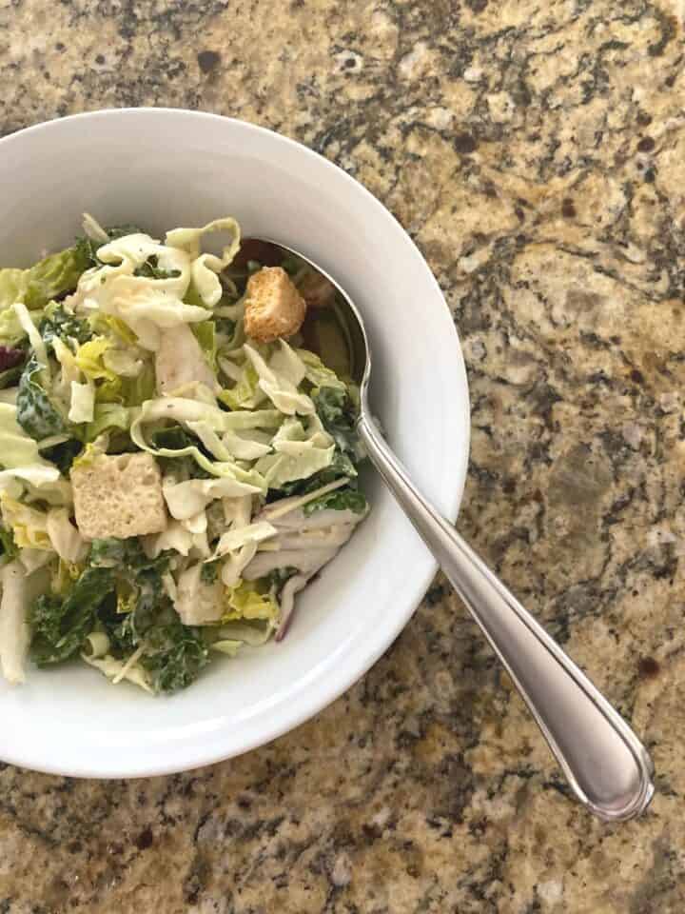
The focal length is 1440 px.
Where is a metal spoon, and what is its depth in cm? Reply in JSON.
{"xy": [513, 629], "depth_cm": 35.1}
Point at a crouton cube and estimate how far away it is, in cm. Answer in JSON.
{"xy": [118, 496], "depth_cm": 40.6}
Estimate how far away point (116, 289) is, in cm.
41.5
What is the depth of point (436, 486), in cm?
39.9
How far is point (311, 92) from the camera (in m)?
0.469
